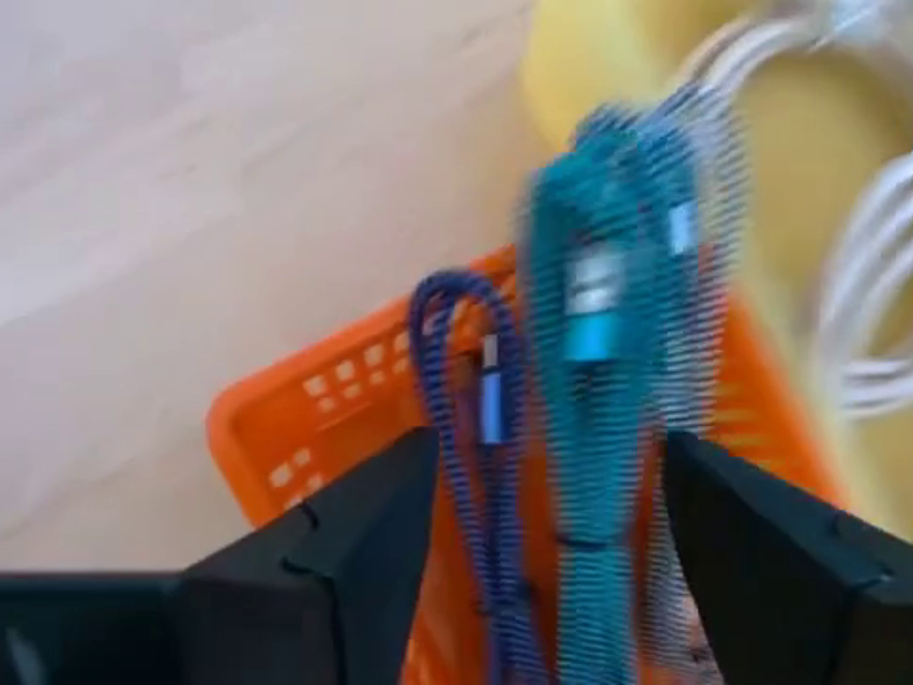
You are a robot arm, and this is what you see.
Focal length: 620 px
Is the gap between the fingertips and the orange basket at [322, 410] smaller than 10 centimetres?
yes
